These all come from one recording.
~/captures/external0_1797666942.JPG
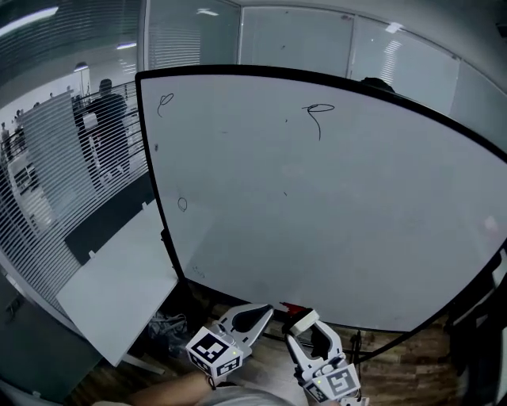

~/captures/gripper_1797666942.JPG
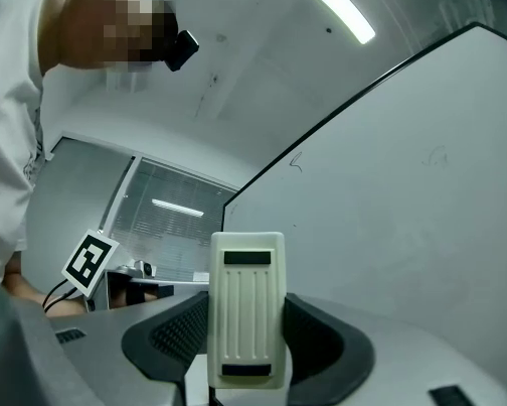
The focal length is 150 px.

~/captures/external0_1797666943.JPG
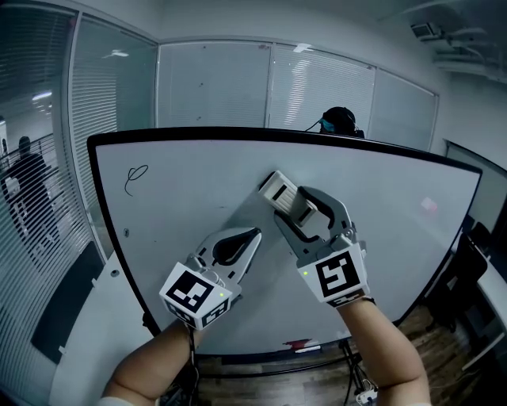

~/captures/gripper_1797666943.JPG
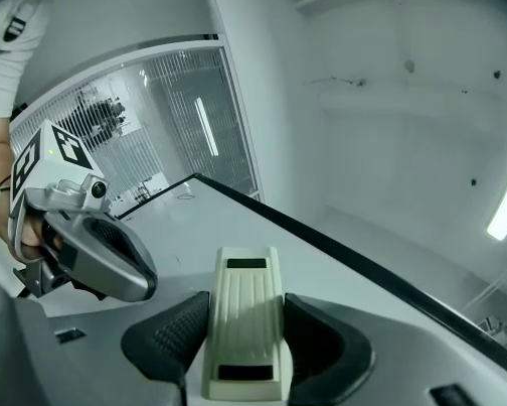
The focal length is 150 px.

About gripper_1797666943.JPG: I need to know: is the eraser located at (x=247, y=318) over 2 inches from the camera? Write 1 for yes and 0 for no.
1
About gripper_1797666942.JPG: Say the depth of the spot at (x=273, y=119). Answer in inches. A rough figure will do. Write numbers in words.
ninety-two inches
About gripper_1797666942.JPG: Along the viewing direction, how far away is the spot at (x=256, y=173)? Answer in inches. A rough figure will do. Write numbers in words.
eighty-five inches
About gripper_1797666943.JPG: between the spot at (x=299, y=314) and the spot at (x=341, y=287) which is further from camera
the spot at (x=341, y=287)
